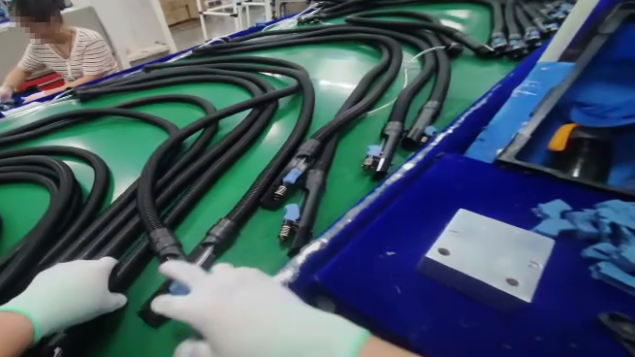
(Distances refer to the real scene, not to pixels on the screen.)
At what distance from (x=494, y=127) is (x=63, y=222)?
96.6cm

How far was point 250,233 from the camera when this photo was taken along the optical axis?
521mm

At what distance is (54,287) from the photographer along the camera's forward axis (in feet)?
0.937

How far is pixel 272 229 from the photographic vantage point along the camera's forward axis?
52.9 centimetres

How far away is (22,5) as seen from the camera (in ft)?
2.859

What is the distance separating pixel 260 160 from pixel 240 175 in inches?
3.48

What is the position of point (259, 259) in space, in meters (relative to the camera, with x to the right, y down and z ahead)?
(-0.091, 0.165, 0.487)

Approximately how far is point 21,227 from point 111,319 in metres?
0.351

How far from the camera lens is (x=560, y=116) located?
0.791 m

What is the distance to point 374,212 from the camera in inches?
20.98

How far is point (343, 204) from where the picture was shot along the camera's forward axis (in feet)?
1.968

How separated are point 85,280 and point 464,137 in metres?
0.812

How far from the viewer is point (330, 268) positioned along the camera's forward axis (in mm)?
436

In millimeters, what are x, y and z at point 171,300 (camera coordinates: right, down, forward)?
(-147, 168, 300)

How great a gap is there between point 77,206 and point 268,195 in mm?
397

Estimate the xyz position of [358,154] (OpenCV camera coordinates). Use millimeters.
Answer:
(82, -72, 734)

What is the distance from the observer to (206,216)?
53.4 cm
